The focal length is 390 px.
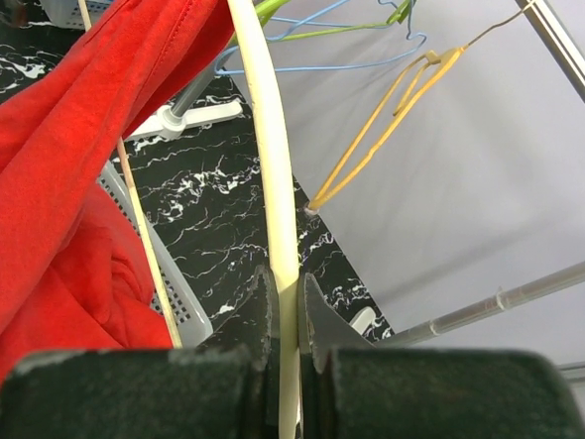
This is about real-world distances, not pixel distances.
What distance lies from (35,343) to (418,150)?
64.9 cm

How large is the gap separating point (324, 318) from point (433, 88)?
66.7 cm

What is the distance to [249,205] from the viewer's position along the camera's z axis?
77.7cm

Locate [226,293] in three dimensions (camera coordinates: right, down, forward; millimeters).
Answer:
(-112, 126, 657)

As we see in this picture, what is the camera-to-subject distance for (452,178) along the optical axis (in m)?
0.700

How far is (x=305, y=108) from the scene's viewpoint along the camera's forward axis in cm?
82.9

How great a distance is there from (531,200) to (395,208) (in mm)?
242

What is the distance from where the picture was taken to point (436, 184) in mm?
720

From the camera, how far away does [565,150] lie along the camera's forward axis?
1.922 feet

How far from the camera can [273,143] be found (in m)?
0.138

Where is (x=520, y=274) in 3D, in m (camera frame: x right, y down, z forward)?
(0.408, 0.098, 0.685)

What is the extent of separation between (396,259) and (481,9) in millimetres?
475

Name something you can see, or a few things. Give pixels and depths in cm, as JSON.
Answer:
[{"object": "cream bar", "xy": [272, 163], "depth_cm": 13.7}]

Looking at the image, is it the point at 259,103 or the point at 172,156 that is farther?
the point at 172,156

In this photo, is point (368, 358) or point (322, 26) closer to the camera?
point (368, 358)

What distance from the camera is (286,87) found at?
2.761 feet

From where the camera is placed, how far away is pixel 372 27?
2.256 feet

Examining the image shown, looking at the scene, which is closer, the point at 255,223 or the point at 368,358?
the point at 368,358
